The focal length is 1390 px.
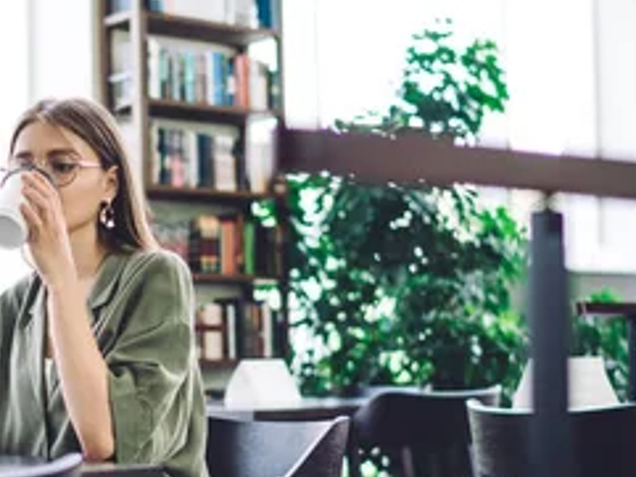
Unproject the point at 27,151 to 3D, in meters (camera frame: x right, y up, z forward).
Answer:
(-0.46, 0.14, 2.19)

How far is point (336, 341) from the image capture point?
5879 millimetres

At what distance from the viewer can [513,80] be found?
26.0ft

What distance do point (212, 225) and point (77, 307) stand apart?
3.53 metres

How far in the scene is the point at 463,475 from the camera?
4.97 metres

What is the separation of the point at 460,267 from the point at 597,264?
6.61ft

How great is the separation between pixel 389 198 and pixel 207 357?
3.39 feet

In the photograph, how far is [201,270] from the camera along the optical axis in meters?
5.41

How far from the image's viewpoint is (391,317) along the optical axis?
5.84 meters

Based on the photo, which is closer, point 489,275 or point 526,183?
point 526,183

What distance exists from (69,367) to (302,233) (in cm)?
398

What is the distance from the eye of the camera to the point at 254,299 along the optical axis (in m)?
5.71

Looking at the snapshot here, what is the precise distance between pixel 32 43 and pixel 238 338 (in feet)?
4.86

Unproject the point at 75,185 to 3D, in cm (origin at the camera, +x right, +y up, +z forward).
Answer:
(-38, 8, 217)

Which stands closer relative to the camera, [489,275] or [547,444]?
[547,444]

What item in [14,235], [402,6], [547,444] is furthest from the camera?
[402,6]

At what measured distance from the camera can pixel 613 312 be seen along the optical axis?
13.6ft

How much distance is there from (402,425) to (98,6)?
2.33 m

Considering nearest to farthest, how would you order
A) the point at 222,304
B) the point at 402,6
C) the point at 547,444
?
the point at 547,444 → the point at 222,304 → the point at 402,6

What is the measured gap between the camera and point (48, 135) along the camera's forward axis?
7.17 feet

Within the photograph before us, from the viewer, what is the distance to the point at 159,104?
5.29 metres

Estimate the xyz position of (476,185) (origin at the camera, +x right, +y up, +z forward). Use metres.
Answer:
(0.08, 0.03, 0.73)

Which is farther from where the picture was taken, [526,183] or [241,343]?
[241,343]
